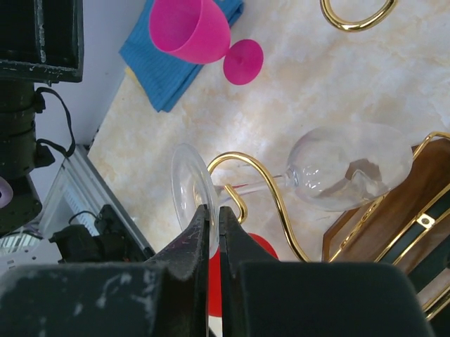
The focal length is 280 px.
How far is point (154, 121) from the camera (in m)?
0.56
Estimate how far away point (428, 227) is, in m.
0.29
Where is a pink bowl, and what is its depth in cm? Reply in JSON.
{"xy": [183, 20], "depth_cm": 35.1}
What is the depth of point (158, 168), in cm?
55.3
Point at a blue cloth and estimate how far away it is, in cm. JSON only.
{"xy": [164, 75], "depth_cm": 51.5}
